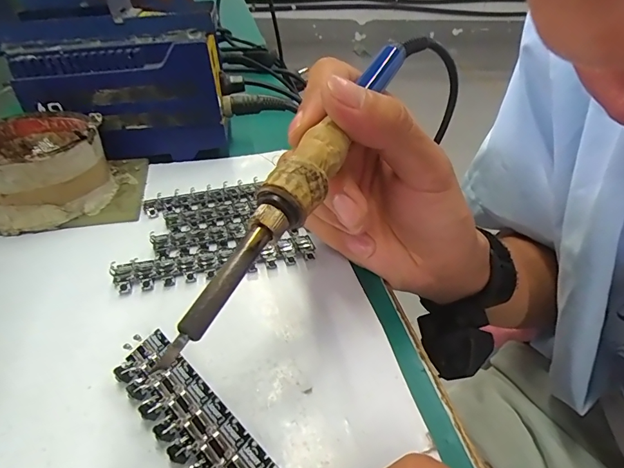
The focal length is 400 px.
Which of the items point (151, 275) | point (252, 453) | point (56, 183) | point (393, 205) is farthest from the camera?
point (56, 183)

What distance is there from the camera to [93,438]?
0.489 feet

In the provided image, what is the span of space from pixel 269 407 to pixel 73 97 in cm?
26.2

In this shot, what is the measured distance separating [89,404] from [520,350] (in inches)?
14.72

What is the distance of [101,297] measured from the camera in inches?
8.14

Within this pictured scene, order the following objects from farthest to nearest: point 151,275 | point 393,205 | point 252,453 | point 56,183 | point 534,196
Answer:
point 534,196 → point 56,183 → point 151,275 → point 393,205 → point 252,453

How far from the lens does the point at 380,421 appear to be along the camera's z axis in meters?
0.154

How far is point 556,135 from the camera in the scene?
0.866 feet

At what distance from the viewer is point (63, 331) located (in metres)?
0.191

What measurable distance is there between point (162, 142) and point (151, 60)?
6.0 centimetres

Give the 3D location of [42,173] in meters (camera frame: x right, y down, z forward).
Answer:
(-0.157, -0.035, 0.234)

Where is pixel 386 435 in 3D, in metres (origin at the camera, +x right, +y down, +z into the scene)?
(0.028, 0.075, 0.149)

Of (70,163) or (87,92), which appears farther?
(87,92)

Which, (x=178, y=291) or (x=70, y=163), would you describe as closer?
(x=178, y=291)

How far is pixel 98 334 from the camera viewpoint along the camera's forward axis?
0.188m

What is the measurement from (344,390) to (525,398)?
0.252 metres

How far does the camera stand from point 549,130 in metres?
0.270

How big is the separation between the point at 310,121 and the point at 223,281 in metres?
0.079

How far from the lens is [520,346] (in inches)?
15.54

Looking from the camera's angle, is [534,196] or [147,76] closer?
[147,76]

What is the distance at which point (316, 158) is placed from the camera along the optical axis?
0.506ft

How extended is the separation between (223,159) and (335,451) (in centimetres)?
25.0

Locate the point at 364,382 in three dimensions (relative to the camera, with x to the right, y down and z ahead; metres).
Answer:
(0.022, 0.062, 0.167)
